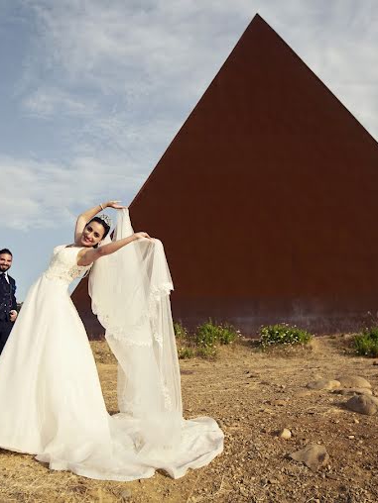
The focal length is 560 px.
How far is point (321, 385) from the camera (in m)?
5.789
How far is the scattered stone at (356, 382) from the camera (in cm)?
589.5
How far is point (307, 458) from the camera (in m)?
3.703
